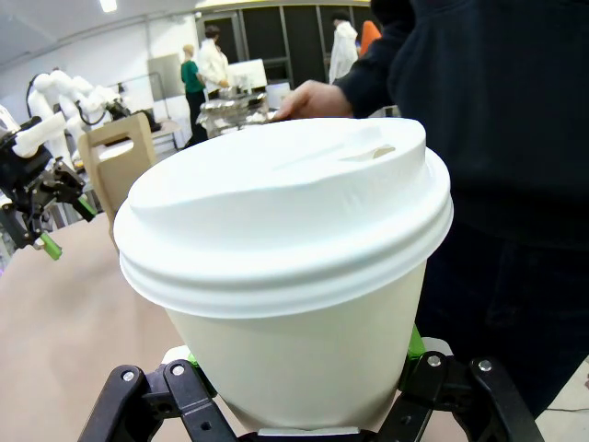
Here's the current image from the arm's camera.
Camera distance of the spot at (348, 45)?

Roughly 301.5cm

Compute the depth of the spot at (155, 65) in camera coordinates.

Roughly 518.0cm

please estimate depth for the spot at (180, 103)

Roughly 560.6cm

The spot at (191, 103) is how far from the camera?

Roughly 437.7cm

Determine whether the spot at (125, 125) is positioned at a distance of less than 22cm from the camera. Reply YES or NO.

NO

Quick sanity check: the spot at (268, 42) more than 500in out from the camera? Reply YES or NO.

NO

